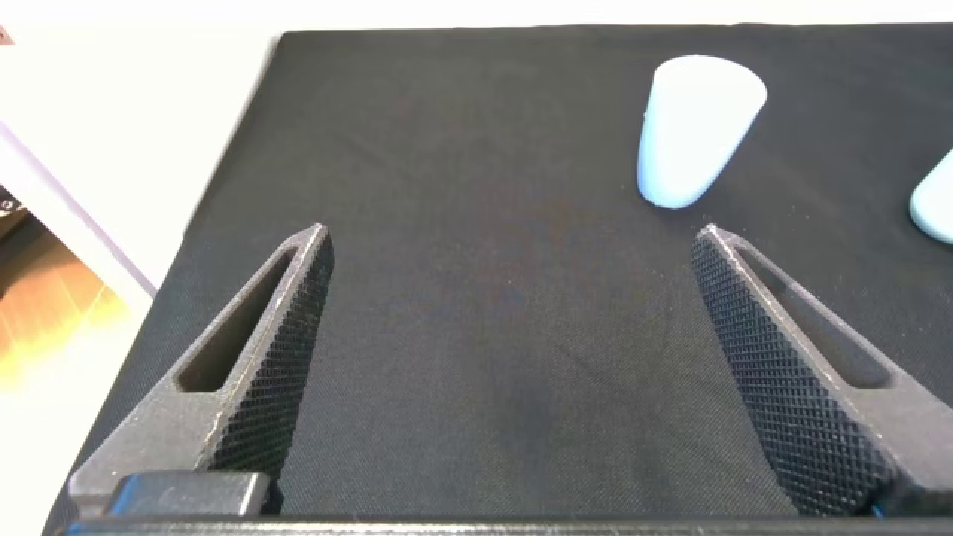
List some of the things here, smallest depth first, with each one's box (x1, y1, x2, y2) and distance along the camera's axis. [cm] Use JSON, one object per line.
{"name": "light blue cup", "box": [637, 55, 767, 208], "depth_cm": 32.8}
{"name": "light blue cup", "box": [910, 150, 953, 244], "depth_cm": 37.6}

